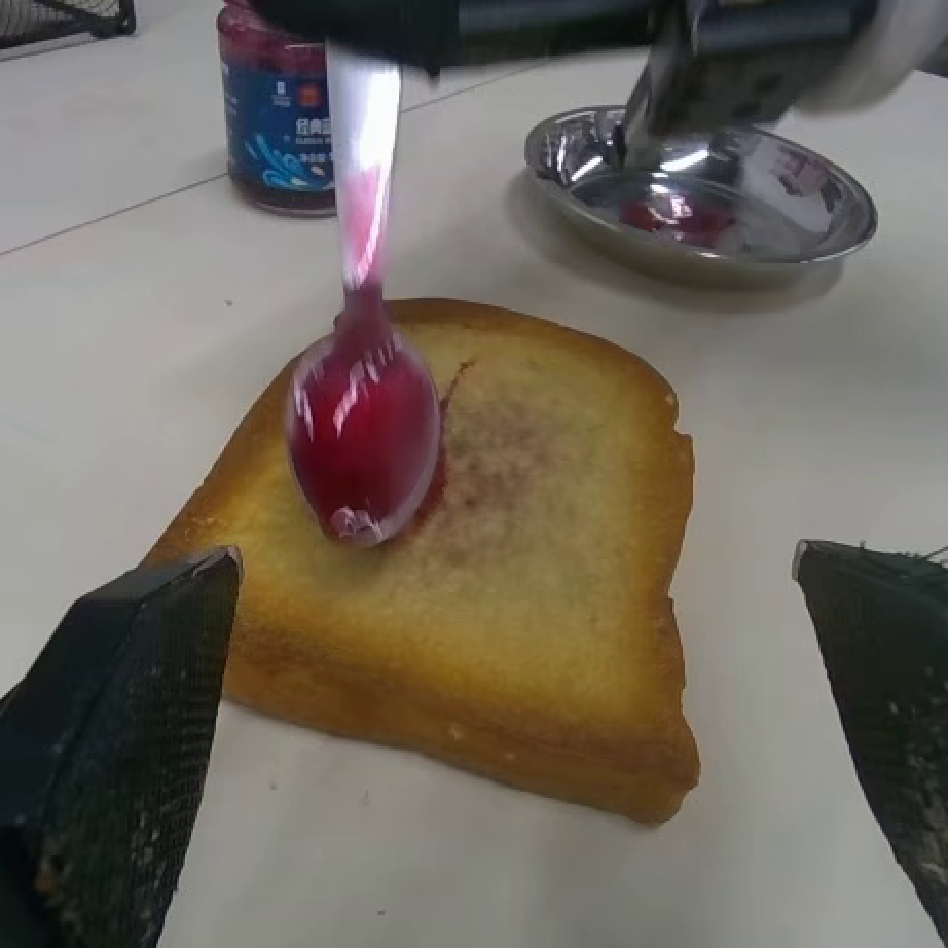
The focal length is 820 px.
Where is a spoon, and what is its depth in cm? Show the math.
Position in the image: (360, 410)
Edges: (362, 56), (362, 543)
Apparent span = 543 - 56 = 487 px
Actual span: about 8.7 cm
Distance = focal length * actual span / apparent span = 820 * 8.7 / 487 = 14.6 cm
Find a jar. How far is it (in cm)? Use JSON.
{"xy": [274, 73], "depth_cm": 27.5}
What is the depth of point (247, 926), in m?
0.136
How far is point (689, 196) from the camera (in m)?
0.355
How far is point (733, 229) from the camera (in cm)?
34.0
